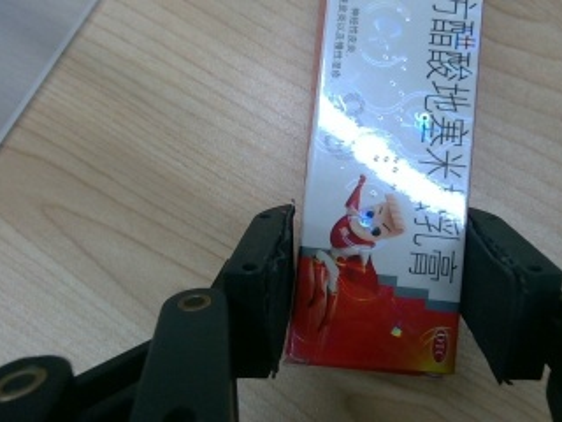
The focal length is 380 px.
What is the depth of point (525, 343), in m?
0.073
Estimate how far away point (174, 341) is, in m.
0.060
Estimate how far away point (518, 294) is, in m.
0.071
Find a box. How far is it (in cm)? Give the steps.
Position in the image: (374, 313)
Endpoints: (307, 175), (468, 189)
Size in pixels = sqrt((468 - 307)^2 + (189 - 175)^2) = 162 px
Real size: about 3.7 cm
Distance from the camera = focal length * real size / size in pixels = 380 * 3.7 / 162 = 8.7 cm
